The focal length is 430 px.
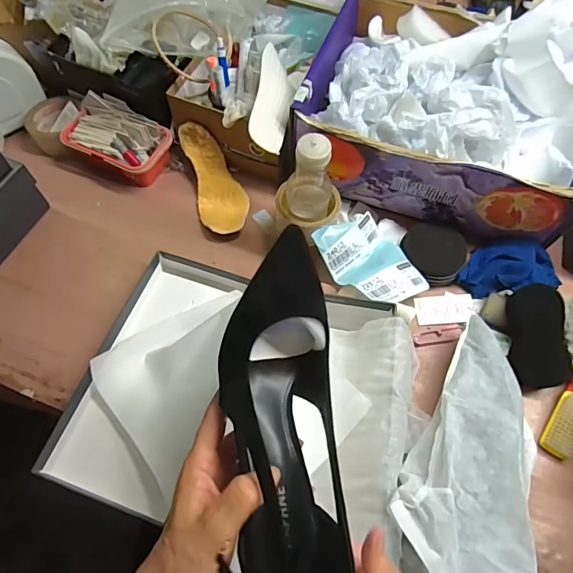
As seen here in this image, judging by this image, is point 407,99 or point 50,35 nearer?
point 407,99

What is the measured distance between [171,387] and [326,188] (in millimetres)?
320

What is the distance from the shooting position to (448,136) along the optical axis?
53.2 centimetres

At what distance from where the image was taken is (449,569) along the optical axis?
1.193 feet

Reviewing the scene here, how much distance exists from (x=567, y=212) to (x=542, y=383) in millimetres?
220

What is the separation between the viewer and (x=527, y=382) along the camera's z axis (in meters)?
0.551

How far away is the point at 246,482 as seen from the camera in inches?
10.72

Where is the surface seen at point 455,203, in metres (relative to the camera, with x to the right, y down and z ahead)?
(0.237, -0.116, 0.598)

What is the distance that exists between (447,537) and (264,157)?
53.4 cm

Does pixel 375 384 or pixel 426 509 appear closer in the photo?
pixel 426 509

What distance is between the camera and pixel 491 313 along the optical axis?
577 mm

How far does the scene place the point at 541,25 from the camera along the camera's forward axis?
21.70 inches

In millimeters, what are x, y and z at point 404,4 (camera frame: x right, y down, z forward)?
(191, -458, 693)

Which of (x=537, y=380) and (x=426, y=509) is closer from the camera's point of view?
(x=426, y=509)

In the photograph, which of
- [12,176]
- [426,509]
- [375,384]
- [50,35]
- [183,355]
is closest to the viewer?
[426,509]

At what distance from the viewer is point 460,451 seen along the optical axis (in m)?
0.425

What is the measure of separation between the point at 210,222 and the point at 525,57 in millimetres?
491

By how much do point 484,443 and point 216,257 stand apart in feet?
1.377

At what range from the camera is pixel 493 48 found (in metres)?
0.610

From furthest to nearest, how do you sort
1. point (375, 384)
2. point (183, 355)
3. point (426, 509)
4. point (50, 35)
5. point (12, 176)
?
1. point (50, 35)
2. point (12, 176)
3. point (183, 355)
4. point (375, 384)
5. point (426, 509)

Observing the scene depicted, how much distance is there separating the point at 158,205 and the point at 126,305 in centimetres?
18.9

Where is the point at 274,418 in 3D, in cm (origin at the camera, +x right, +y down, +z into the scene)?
(-0.9, 9.7, 31.5)

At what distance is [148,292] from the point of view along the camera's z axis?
597 mm
